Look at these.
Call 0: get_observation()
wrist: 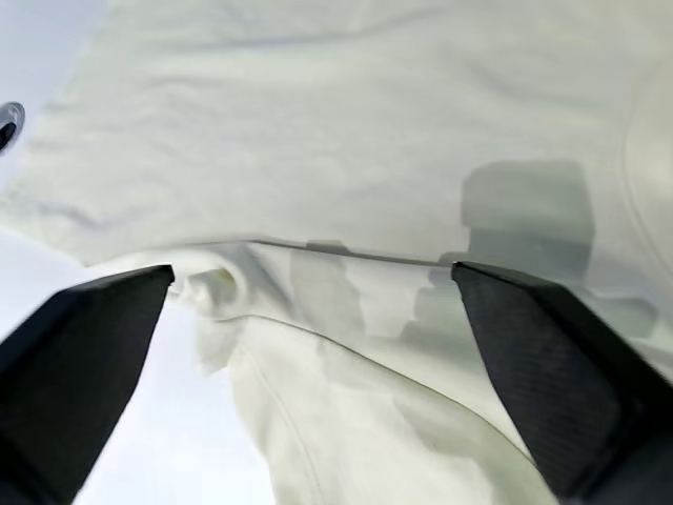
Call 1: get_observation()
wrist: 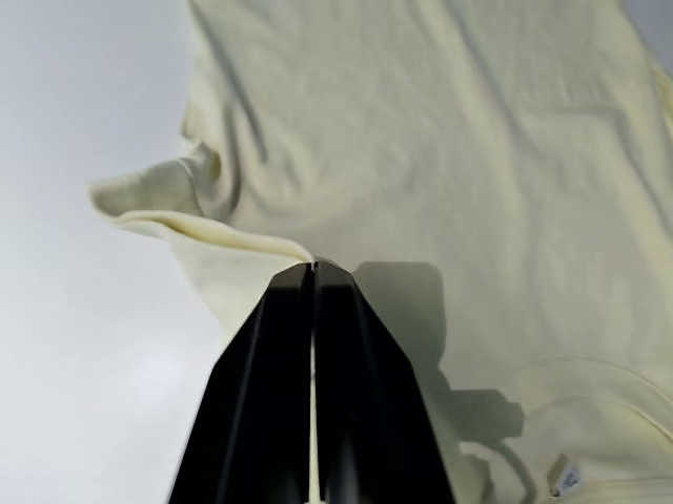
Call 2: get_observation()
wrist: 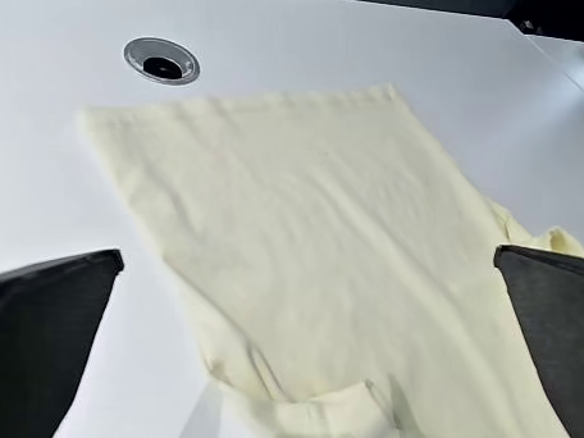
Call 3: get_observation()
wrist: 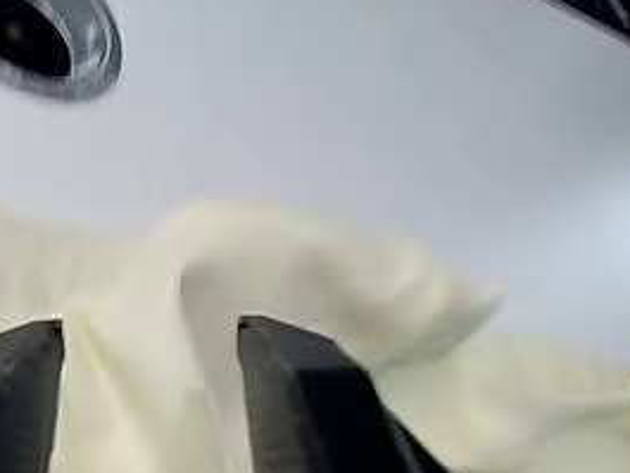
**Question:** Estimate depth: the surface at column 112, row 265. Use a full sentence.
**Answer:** The distance from the camera to the surface at column 112, row 265 is 18.2 centimetres.

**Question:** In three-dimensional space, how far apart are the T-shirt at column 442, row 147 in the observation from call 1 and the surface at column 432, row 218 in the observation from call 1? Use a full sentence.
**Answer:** The straight-line distance between the T-shirt at column 442, row 147 in the observation from call 1 and the surface at column 432, row 218 in the observation from call 1 is 5.6 centimetres.

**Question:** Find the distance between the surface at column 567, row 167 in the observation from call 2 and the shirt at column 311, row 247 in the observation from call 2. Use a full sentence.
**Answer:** As the crow flies, the surface at column 567, row 167 in the observation from call 2 to the shirt at column 311, row 247 in the observation from call 2 is 43.5 centimetres.

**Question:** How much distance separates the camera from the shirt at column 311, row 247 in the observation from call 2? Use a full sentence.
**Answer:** From the lens, the shirt at column 311, row 247 in the observation from call 2 is about 30.5 centimetres away.

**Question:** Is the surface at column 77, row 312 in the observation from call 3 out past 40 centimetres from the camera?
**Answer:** No.

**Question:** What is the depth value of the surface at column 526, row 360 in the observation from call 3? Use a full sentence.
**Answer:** The distance between the lens and the surface at column 526, row 360 in the observation from call 3 is 28.7 centimetres.

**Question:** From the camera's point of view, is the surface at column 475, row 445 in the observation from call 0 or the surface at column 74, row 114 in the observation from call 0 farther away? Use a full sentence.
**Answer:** Of the surface at column 74, row 114 in the observation from call 0 and the surface at column 475, row 445 in the observation from call 0, the one with the larger depth is the surface at column 74, row 114 in the observation from call 0.

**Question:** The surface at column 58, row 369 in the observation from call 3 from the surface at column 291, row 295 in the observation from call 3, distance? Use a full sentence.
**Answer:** The actual distance between the surface at column 58, row 369 in the observation from call 3 and the surface at column 291, row 295 in the observation from call 3 is close to 11.7 centimetres.

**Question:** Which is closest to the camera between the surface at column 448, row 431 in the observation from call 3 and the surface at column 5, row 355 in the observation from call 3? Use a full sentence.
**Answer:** Of the surface at column 448, row 431 in the observation from call 3 and the surface at column 5, row 355 in the observation from call 3, the camera is closer to the surface at column 5, row 355 in the observation from call 3.

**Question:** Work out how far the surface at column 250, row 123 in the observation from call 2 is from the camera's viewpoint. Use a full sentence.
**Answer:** The depth of the surface at column 250, row 123 in the observation from call 2 is 37.7 centimetres.

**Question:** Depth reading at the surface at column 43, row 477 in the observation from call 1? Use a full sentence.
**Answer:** Along the camera's viewing axis, the surface at column 43, row 477 in the observation from call 1 is 14.2 centimetres out.

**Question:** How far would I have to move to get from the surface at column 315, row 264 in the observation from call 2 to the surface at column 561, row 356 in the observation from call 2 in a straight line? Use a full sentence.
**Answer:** The distance separating the surface at column 315, row 264 in the observation from call 2 and the surface at column 561, row 356 in the observation from call 2 is roughly 23.2 centimetres.

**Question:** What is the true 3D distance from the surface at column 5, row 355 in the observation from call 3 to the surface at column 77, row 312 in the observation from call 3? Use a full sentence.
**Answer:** Measured in 3D, the distance from the surface at column 5, row 355 in the observation from call 3 to the surface at column 77, row 312 in the observation from call 3 is 9.4 centimetres.

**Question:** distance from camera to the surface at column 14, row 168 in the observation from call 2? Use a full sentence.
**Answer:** The surface at column 14, row 168 in the observation from call 2 lies at roughly 28.2 centimetres from the camera.

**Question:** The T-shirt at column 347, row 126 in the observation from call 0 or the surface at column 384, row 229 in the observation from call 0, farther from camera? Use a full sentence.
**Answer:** Between the surface at column 384, row 229 in the observation from call 0 and the T-shirt at column 347, row 126 in the observation from call 0, the one that lies farther from the camera is the T-shirt at column 347, row 126 in the observation from call 0.

